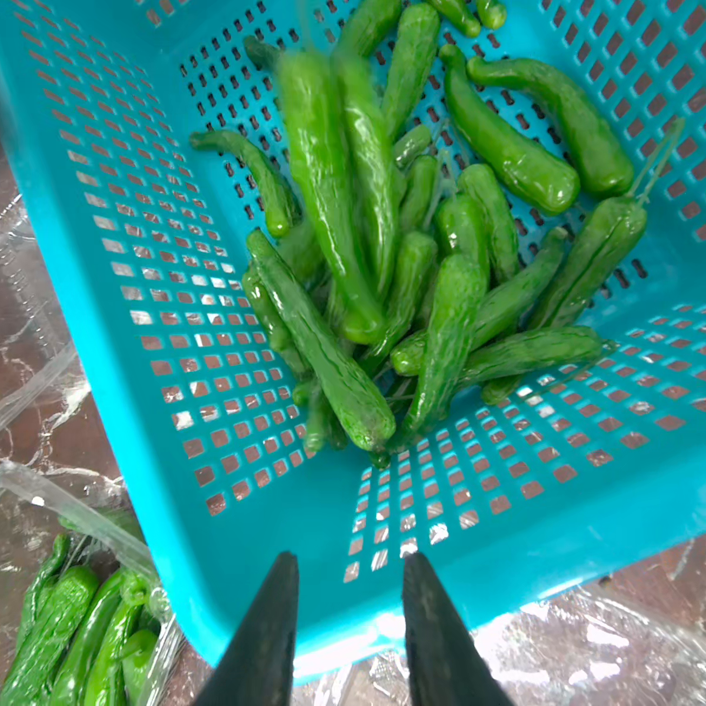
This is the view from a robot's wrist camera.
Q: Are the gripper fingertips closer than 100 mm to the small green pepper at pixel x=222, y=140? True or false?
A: False
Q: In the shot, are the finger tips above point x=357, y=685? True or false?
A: True
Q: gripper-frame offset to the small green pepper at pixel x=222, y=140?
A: Left: 80 mm, up: 85 mm and forward: 208 mm
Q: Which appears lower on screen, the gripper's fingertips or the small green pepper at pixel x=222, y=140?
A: The gripper's fingertips
